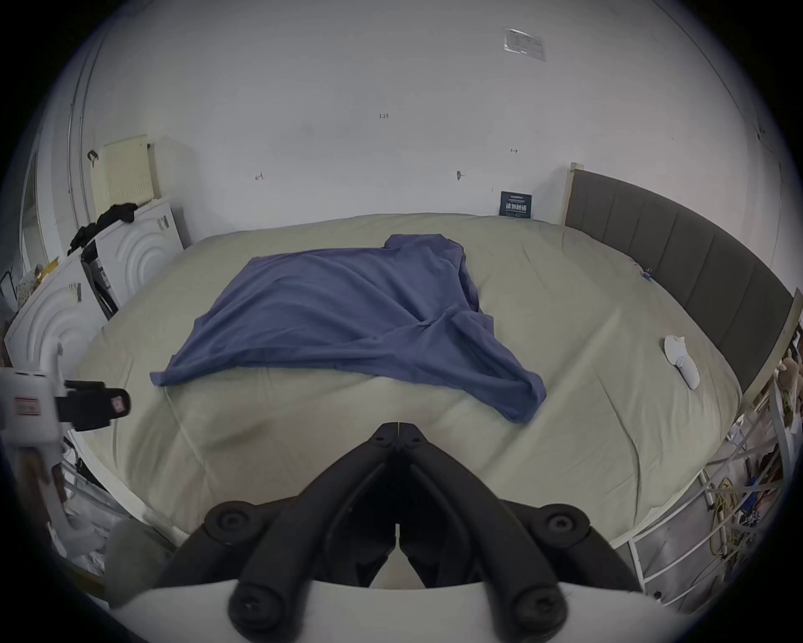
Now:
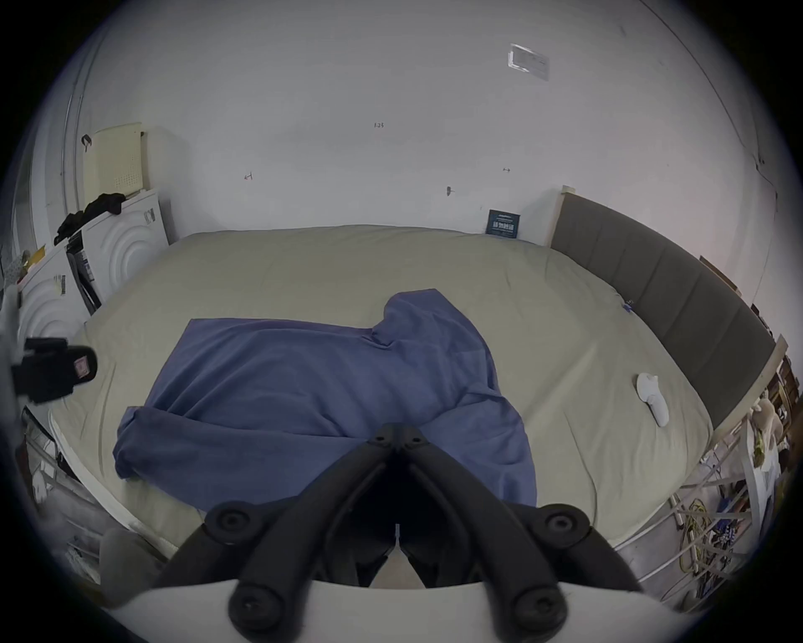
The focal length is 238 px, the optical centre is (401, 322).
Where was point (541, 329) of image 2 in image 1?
[564, 296]
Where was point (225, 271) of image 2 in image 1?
[242, 264]
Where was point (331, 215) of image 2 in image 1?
[343, 208]
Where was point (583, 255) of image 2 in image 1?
[598, 229]
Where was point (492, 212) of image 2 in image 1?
[504, 194]
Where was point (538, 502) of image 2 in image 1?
[580, 466]
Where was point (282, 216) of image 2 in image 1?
[295, 212]
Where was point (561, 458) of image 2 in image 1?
[597, 419]
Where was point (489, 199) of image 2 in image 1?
[499, 181]
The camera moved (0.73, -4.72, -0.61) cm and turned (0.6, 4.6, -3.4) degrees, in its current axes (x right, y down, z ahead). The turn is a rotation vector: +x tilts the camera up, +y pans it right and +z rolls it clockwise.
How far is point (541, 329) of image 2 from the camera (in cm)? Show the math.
Same point in image 1: (564, 296)
Lens distortion: too large to triangulate
Estimated depth ≈ 47.2 cm
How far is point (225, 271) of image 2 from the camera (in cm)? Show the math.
Same point in image 1: (242, 264)
Lens distortion: too large to triangulate
Estimated depth ≈ 59.9 cm
